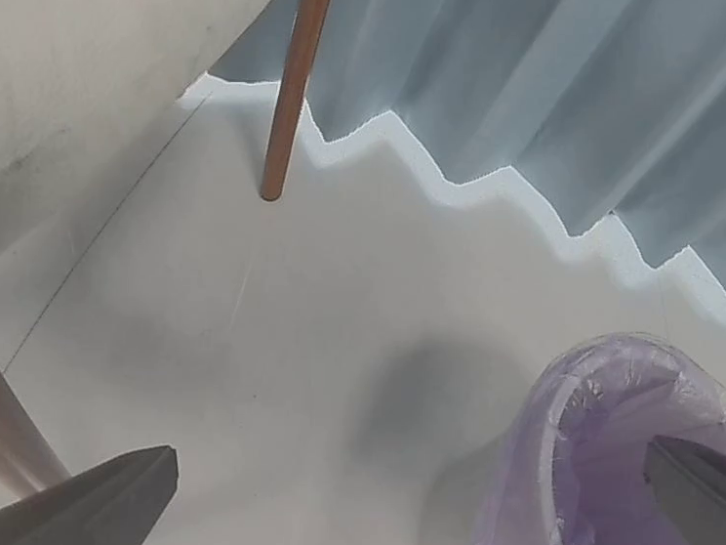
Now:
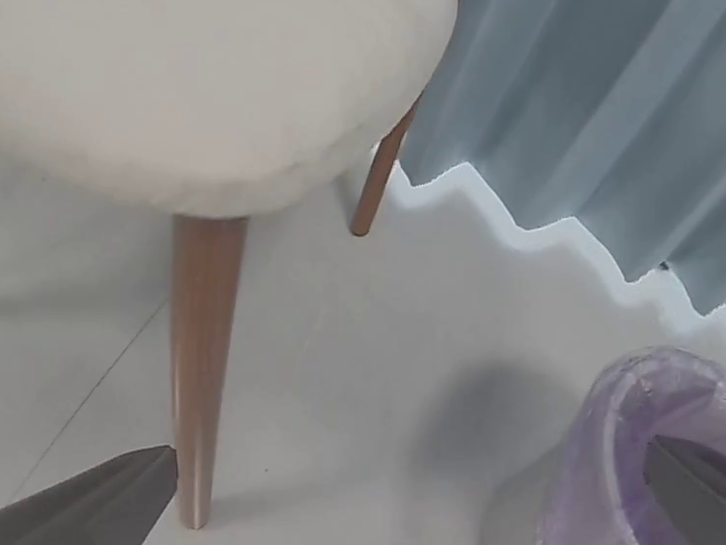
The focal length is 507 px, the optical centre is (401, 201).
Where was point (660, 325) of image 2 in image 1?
[608, 280]
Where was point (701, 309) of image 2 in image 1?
[652, 260]
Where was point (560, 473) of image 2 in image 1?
[492, 493]
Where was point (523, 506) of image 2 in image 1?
[465, 494]
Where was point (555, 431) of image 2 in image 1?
[498, 406]
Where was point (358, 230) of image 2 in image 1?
[269, 193]
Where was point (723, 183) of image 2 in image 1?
[675, 125]
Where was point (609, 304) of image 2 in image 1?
[552, 260]
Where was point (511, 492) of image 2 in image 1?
[452, 480]
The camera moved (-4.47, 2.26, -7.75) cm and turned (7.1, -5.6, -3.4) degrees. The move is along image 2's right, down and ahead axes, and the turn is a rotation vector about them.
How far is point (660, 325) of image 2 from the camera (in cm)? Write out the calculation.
Match in image 1: (608, 280)
Lens distortion: too large to triangulate
Estimated depth ≈ 77.7 cm
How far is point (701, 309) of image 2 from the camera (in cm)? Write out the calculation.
Match in image 1: (652, 260)
Lens distortion: too large to triangulate
Estimated depth ≈ 78.9 cm
